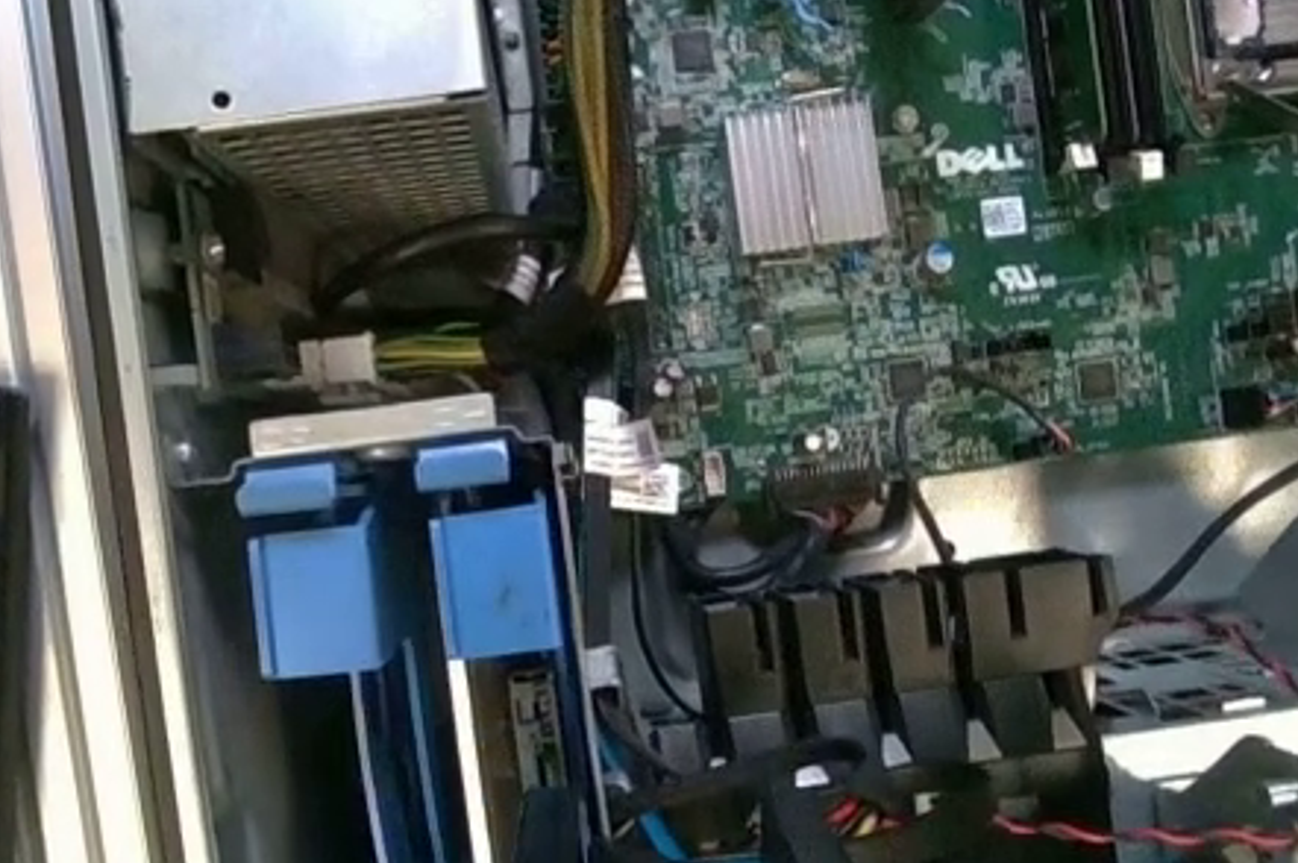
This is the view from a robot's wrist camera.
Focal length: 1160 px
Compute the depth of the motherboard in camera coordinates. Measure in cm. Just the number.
34.6
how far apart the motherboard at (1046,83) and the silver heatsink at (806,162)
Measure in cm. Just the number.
7.8
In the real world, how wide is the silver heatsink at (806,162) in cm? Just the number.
4.2
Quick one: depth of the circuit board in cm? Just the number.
35.3
